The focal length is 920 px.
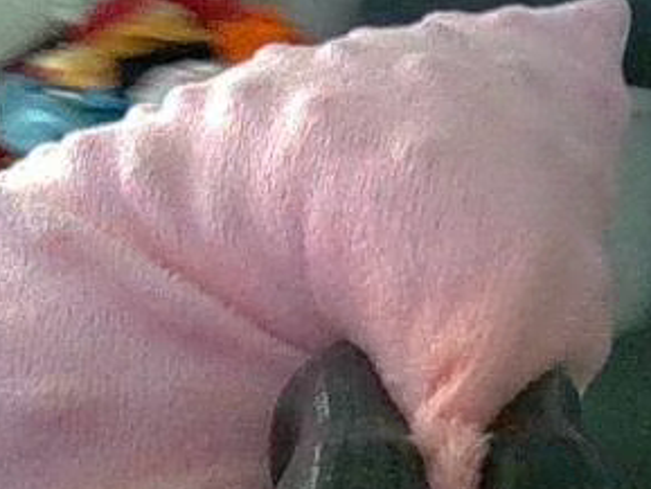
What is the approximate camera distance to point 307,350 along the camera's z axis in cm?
11.1

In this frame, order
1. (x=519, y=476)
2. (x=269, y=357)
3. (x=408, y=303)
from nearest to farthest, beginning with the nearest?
(x=519, y=476) < (x=408, y=303) < (x=269, y=357)

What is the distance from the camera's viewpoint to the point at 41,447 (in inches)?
3.97

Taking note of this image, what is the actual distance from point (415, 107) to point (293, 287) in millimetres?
27

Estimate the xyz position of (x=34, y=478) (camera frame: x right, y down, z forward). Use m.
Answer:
(-0.031, 0.025, 0.098)

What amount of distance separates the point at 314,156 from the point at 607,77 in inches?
3.12

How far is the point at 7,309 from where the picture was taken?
0.383ft

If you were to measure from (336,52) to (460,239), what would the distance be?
0.198ft

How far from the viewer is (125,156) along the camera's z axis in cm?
13.5

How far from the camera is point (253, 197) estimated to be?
11.6 centimetres

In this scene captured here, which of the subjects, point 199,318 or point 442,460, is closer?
point 442,460

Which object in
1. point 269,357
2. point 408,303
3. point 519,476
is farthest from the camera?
point 269,357

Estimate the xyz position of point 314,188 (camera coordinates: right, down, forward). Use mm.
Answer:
(-1, -6, 108)

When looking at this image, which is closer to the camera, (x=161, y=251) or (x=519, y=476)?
(x=519, y=476)

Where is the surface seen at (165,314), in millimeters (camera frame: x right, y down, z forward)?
(-20, 9, 116)

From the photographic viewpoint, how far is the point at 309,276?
4.25 inches

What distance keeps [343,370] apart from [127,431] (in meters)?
0.030

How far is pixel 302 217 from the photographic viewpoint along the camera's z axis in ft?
0.356

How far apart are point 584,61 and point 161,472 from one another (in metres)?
0.108

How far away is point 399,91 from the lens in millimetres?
121

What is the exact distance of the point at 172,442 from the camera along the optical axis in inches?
4.11

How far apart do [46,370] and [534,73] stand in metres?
0.088
